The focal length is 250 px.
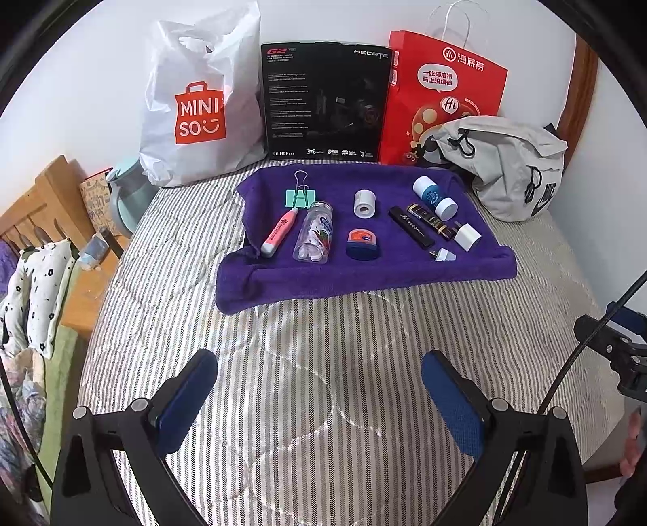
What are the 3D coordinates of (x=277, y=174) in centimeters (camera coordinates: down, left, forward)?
(-16.3, 6.5, 35.6)

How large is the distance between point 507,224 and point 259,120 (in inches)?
19.38

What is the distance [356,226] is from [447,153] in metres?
0.224

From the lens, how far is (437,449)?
17.3 cm

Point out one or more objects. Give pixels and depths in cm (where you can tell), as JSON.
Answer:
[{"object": "pink pen", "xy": [279, 233], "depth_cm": 30.2}, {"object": "clear bottle", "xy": [314, 233]}, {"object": "purple towel", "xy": [283, 279], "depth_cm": 24.6}, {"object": "striped bed cover", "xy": [324, 344], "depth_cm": 23.9}]

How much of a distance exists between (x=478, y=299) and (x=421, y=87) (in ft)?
1.124

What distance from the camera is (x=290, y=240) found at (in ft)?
1.016

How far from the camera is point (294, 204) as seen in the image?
0.341 meters

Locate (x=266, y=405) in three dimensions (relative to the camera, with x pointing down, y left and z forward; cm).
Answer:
(11.4, 4.8, 20.2)

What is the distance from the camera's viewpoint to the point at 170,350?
22.8cm

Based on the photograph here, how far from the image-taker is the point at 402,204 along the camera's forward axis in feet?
1.175

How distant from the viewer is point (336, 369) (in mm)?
225

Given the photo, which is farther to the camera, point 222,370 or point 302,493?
point 222,370

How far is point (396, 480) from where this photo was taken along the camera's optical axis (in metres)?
0.160

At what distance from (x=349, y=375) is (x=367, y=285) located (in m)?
0.096

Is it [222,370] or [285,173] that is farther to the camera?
[285,173]

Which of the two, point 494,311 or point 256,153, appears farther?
point 256,153

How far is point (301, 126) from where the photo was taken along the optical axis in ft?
1.243
